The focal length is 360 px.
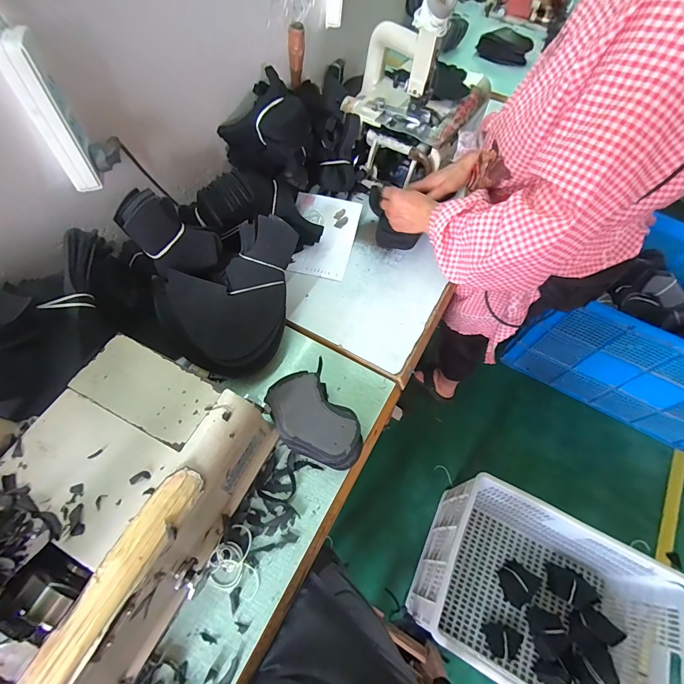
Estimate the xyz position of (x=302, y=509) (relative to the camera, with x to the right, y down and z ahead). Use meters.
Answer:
(-0.057, 0.243, 0.517)

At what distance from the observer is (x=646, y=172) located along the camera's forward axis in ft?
1.295

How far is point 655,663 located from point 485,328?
3.086 feet

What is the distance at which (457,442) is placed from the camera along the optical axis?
1.277 m

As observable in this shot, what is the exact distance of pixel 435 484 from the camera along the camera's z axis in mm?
1228

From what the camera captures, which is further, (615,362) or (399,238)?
(615,362)

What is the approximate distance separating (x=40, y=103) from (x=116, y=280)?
23.0 centimetres

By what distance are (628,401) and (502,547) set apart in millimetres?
706

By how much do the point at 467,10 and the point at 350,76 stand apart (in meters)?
0.691

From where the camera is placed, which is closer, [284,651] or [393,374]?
[284,651]

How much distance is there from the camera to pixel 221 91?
0.669 m

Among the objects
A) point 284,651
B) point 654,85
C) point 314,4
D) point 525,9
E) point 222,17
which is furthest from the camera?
point 525,9

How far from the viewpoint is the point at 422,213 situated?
2.133 feet

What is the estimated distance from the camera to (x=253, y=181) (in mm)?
774

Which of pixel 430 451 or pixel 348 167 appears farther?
pixel 430 451

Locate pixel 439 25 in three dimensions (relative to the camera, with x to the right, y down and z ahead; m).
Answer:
(0.165, -0.534, 0.604)

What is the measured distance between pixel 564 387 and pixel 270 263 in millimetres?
1285

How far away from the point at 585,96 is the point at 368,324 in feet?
1.395

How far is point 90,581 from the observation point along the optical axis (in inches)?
13.70

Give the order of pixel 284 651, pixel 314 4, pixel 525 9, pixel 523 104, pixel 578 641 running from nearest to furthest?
pixel 284 651, pixel 523 104, pixel 314 4, pixel 578 641, pixel 525 9

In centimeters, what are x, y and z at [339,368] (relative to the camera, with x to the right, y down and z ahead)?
(-0.5, 4.6, 63.2)

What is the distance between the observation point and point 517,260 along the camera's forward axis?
0.484 meters

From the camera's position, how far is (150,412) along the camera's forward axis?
17.11 inches
